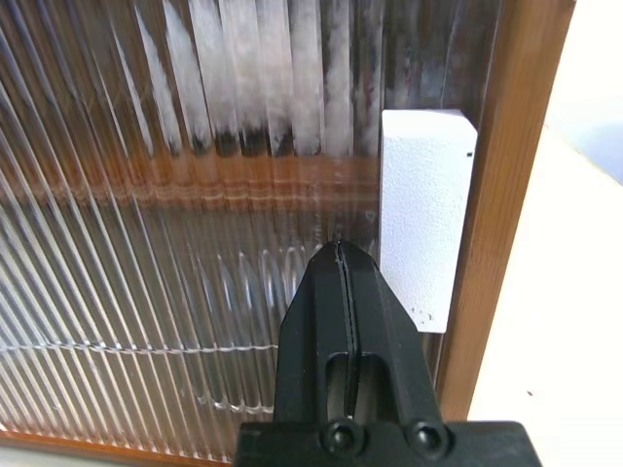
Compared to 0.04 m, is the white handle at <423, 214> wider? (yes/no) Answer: No
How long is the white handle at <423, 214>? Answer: 0.057 m
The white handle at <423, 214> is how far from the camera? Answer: 0.086 m
